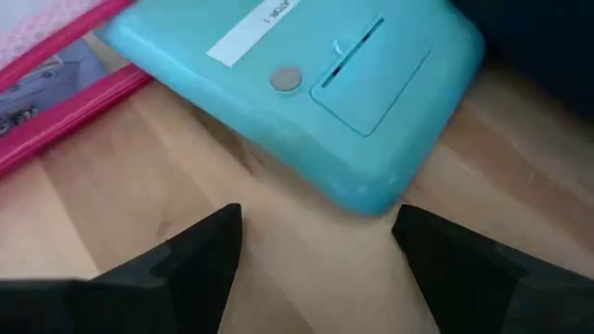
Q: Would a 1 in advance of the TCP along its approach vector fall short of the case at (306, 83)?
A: no
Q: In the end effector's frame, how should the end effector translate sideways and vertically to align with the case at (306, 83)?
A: left by 0.3 in, up by 1.8 in
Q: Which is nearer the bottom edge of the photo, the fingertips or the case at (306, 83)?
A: the fingertips
